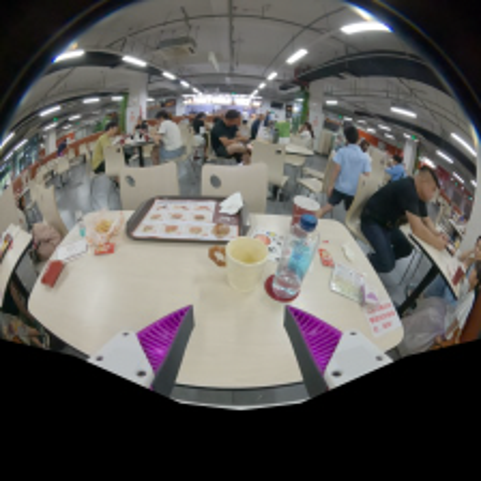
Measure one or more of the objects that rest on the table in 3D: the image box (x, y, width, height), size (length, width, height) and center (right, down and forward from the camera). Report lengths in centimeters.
1. yellow cup: [208, 236, 60, 56]; [12.4, 8.5, 10.2]; [-0.5, 5.7, 43.3] cm

